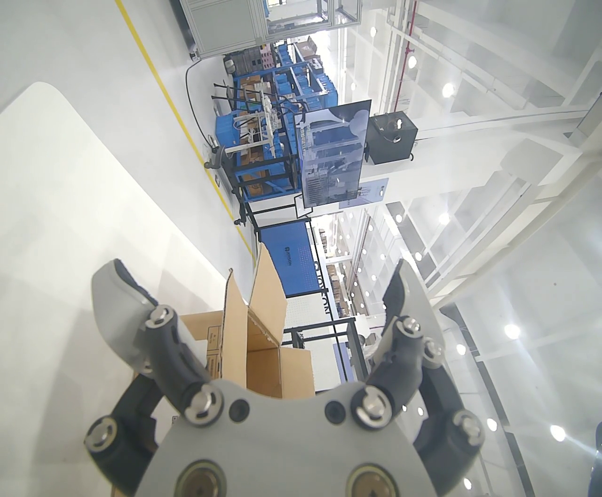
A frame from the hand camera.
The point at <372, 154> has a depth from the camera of 343.7 cm.
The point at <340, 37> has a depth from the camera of 484.1 cm.
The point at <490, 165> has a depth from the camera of 352.9 cm.
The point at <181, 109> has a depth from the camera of 207.4 cm.
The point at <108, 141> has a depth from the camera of 114.5 cm.
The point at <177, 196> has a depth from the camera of 176.3 cm.
